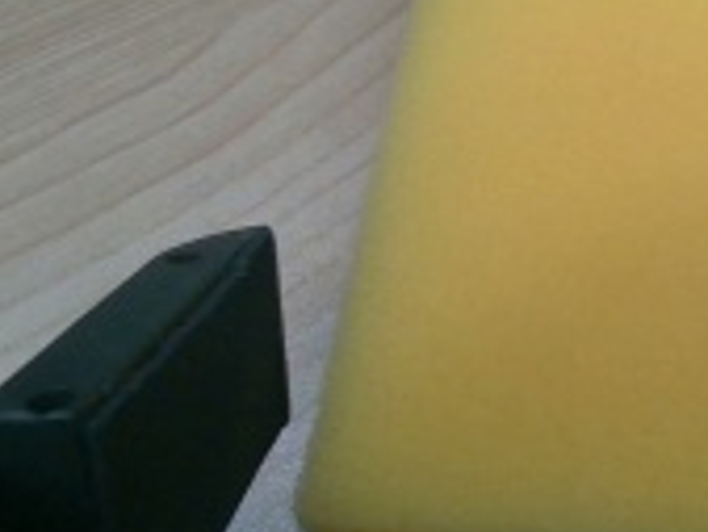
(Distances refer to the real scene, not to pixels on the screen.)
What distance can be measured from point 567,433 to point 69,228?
0.316 ft

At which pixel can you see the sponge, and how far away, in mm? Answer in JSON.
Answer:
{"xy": [701, 207], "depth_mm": 78}

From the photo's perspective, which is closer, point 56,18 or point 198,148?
point 198,148

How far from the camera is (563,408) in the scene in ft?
0.239

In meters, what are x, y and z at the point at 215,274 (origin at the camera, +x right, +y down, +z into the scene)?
(-0.012, 0.001, 0.088)

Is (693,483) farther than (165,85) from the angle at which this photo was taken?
No

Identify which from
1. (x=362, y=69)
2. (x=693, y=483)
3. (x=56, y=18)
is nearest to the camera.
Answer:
(x=693, y=483)

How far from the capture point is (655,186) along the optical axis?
0.263 ft

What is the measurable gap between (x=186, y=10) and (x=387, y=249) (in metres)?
0.094

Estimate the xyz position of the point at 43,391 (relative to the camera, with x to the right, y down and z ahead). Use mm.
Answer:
(-21, 9, 71)

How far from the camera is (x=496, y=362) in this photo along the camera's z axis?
7.7 centimetres

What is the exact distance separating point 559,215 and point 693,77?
2.0cm

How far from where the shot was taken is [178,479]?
0.258 feet

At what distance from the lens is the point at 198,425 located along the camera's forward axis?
0.269 feet

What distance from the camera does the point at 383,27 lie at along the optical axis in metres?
0.151

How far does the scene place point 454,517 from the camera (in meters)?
0.072

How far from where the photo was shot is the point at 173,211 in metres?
0.143
